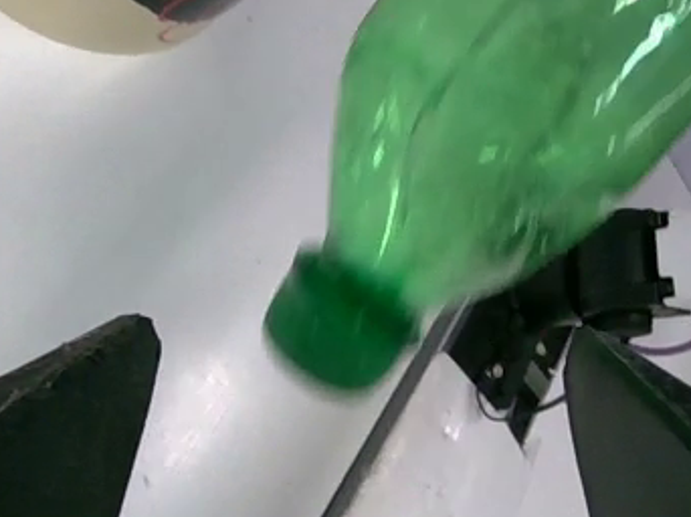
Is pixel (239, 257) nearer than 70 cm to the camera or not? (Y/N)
Y

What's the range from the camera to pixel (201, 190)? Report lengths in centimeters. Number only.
47.9

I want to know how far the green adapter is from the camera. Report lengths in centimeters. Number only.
green adapter not visible

